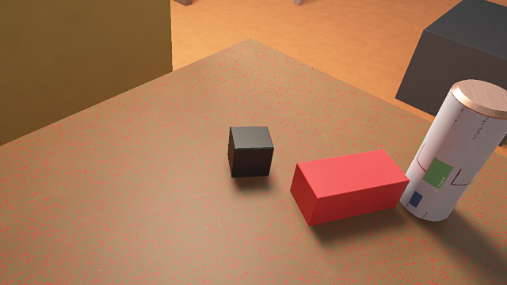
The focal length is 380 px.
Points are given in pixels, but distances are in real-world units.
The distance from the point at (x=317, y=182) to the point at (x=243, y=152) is 8 cm.
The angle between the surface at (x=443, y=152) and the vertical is 0°.
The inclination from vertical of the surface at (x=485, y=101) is 90°.
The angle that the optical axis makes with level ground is 40°.
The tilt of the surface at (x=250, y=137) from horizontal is 0°.
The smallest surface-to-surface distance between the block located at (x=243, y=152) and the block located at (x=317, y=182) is 3 cm.
